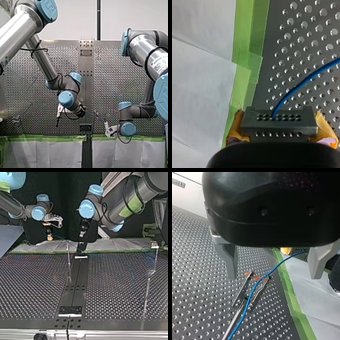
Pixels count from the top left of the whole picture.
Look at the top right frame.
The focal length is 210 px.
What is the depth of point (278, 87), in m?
0.332
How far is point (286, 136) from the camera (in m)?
0.115
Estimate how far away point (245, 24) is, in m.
0.311
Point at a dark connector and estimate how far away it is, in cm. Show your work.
Position in the image: (279, 121)
Edge pixels: (241, 124), (316, 124)
Size in the image = 316 - 241 = 75 px
True size ≈ 4.2 cm
Distance from the camera = focal length · true size / size in the image = 210 · 4.2 / 75 = 11.8 cm
